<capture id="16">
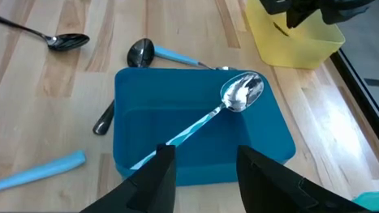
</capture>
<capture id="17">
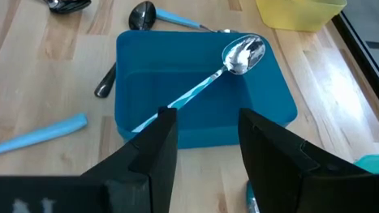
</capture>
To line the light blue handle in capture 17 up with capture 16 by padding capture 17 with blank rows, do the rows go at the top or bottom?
Top
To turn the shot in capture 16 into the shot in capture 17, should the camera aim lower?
Yes
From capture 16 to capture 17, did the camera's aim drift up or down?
Down
